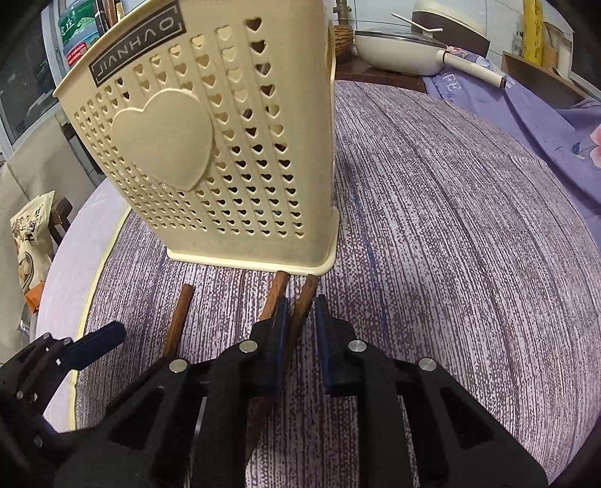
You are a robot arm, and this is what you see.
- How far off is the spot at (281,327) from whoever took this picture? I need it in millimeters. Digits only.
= 92
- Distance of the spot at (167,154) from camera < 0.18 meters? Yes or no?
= yes
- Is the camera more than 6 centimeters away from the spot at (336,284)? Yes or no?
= yes
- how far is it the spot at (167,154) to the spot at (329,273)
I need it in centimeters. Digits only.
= 11.2
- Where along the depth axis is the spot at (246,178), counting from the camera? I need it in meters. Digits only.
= 0.092
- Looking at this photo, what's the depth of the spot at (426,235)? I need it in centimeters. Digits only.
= 15.0
